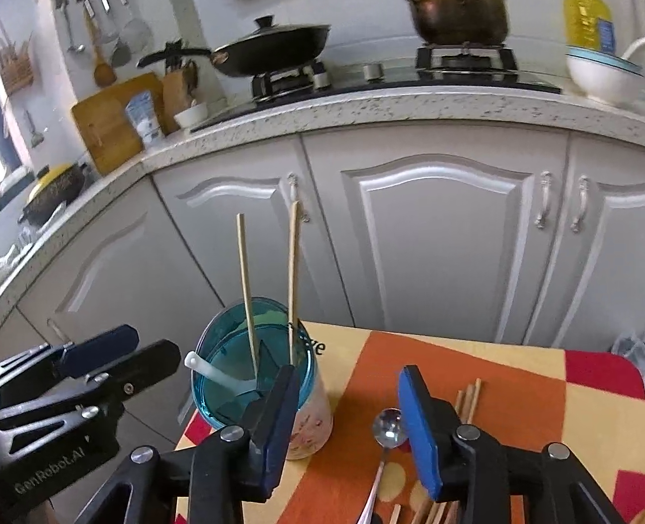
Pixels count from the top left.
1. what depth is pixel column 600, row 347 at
52.9 cm.
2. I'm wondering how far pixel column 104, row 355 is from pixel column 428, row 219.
51.6 cm.
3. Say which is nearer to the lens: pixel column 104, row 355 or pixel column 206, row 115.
Pixel column 104, row 355.
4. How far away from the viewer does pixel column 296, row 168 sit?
55.4 cm.
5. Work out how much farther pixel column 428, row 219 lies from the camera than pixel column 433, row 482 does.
46.9 cm.
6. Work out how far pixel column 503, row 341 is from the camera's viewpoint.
65.3 cm.
